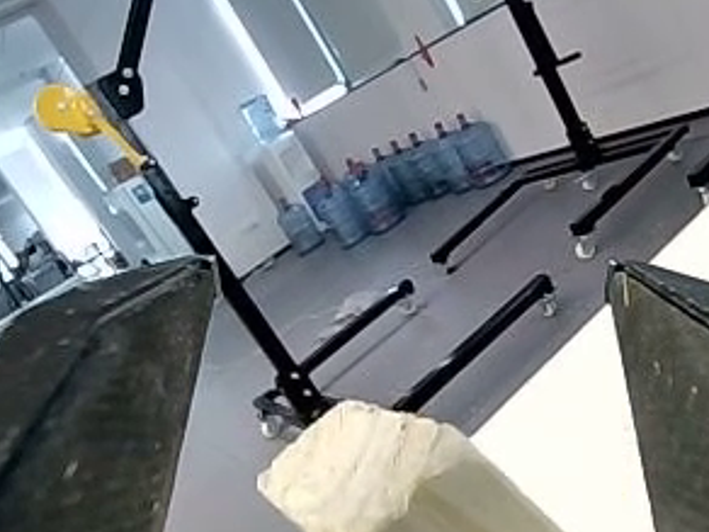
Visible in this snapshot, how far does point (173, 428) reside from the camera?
0.089 metres

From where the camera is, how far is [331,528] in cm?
9.3

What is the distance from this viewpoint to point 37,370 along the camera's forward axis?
69mm

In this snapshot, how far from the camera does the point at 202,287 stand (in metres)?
0.098

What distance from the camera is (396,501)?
9.1 cm

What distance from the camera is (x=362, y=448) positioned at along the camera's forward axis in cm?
10.1

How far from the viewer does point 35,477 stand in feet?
0.204

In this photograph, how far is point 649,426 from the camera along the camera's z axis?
90mm
